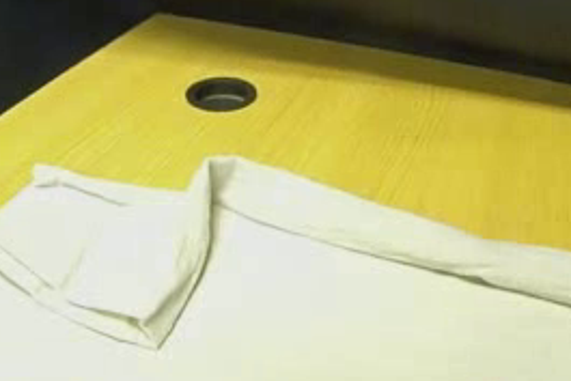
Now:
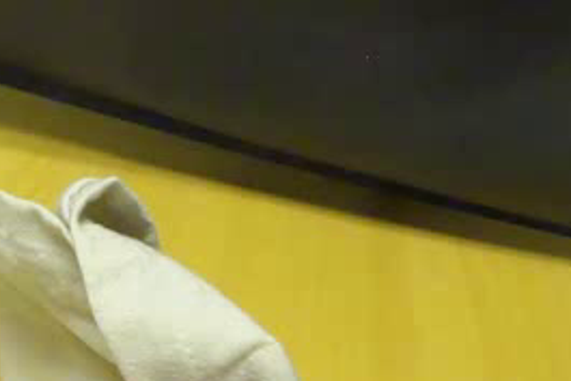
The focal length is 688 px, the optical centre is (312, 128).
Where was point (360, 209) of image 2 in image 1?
out of view
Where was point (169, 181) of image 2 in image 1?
[435, 103]
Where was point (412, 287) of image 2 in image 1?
out of view
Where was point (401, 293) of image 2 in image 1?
out of view
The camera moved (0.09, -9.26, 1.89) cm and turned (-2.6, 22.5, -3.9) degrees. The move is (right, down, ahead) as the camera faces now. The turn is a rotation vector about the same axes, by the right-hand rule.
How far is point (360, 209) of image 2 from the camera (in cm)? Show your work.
Same point in image 1: out of view, so can't triangulate
Depth ≈ 55.6 cm
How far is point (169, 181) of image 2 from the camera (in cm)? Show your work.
Same point in image 1: (435, 103)
Lens distortion: too large to triangulate
Depth ≈ 52.0 cm
